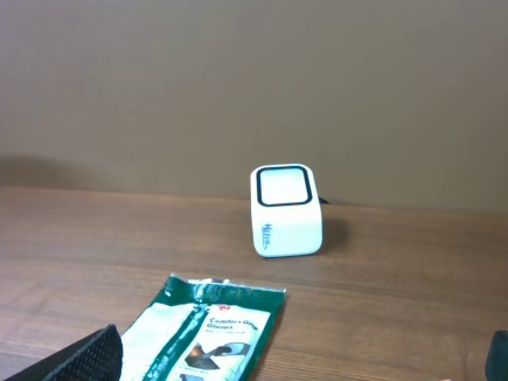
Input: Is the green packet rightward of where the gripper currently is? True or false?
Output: False.
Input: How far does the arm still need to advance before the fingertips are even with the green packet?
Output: 19.0 cm.
